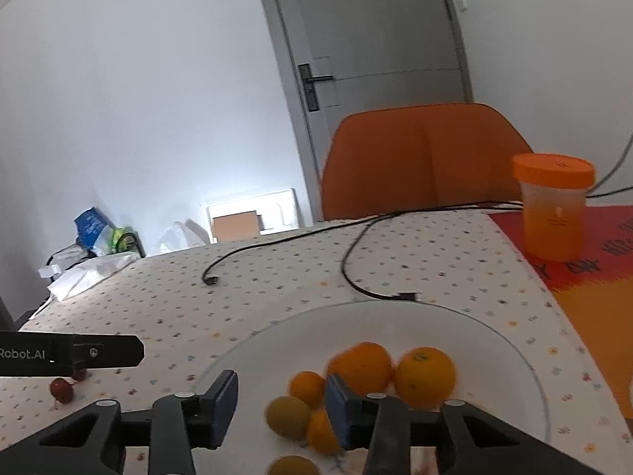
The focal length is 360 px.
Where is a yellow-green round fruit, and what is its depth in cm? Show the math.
Pixel: (288, 416)
Edge pixels: (282, 437), (292, 396)
Size in pixels = √((292 − 282)² + (437 − 396)²) = 42 px
True size ≈ 2.5 cm
Depth = focal length × true size / size in pixels = 360 × 2.5 / 42 = 21.4 cm
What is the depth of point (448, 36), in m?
1.23
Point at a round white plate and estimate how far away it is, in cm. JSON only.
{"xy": [508, 360], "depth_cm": 17.7}
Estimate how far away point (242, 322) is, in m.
0.35
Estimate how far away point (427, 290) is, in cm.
32.7
